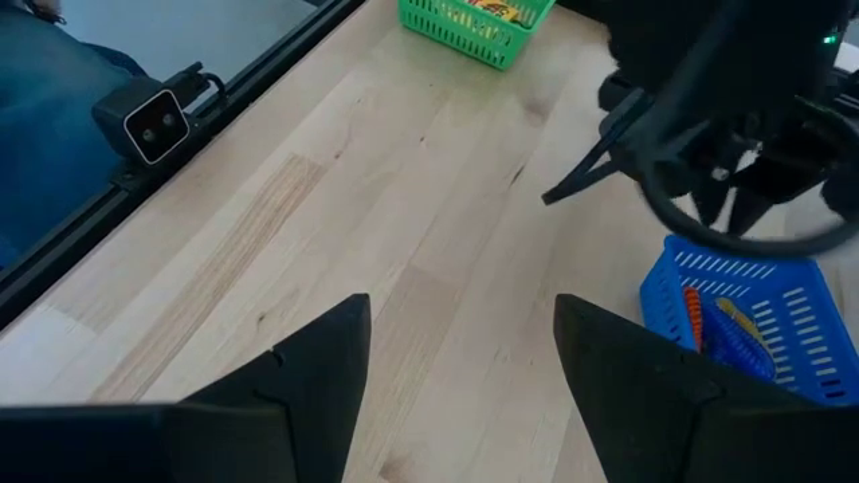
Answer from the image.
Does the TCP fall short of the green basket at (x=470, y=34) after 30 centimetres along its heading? yep
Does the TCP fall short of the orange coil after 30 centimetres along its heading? nope
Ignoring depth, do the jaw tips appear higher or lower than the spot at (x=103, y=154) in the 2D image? lower
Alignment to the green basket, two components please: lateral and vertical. right: 3.1 centimetres / up: 9.4 centimetres
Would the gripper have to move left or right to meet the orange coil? right
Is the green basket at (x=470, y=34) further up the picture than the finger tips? yep
